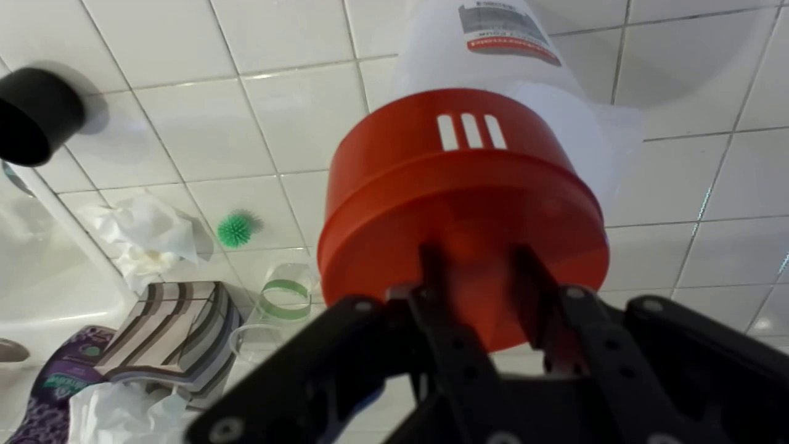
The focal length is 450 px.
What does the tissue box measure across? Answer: 0.137 m
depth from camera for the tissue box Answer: 0.545 m
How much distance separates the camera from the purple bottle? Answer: 0.652 m
